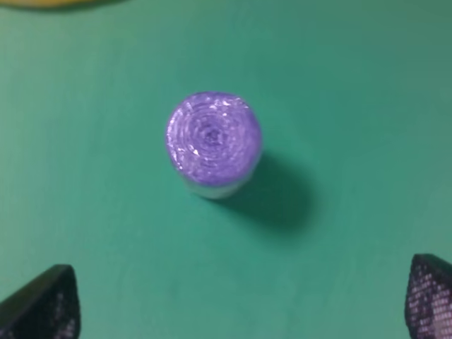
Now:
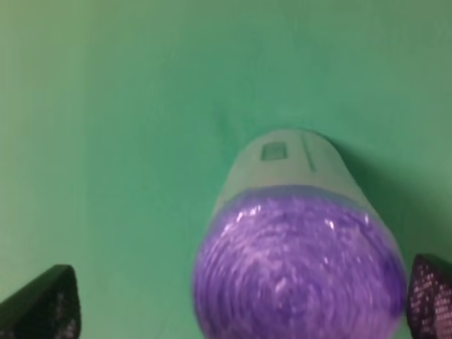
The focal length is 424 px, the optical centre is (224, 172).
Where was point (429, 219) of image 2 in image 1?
[297, 182]
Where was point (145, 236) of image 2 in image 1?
[120, 197]
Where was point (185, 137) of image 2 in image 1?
[151, 134]
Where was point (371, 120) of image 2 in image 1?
[259, 125]
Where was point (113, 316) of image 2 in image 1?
[90, 258]
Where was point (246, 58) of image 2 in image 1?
[189, 91]
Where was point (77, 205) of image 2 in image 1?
[75, 177]
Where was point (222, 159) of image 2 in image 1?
hidden
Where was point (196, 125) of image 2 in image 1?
[159, 127]
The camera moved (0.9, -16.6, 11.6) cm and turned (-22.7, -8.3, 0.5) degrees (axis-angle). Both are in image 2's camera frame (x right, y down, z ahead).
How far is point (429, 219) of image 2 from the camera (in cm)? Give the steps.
In image 1: (297, 182)
Lens distortion: small
With the camera's turn undone = (297, 182) rotated by (22.7, 8.3, -0.5) degrees = (371, 2)
Parallax in y = 2 - 219 = -217 px
Pixels from centre = 2 - 172 = -170 px
Depth = (focal length * move down - pixels from centre * move ahead) / parallax = (424 * (-16.6) - (-170) * 11.6) / (-217) = (-7038.4 - (-1972)) / (-217) = -5066.4 / (-217) = 23.3 cm
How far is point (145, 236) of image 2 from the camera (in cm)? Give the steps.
In image 1: (120, 197)
Lens distortion: small
With the camera's turn undone = (120, 197) rotated by (22.7, 8.3, -0.5) degrees = (180, 25)
Parallax in y = 25 - 236 = -211 px
Pixels from centre = 25 - 172 = -147 px
Depth = (focal length * move down - pixels from centre * move ahead) / parallax = (424 * (-16.6) - (-147) * 11.6) / (-211) = (-7038.4 - (-1705.2)) / (-211) = -5333.2 / (-211) = 25.3 cm
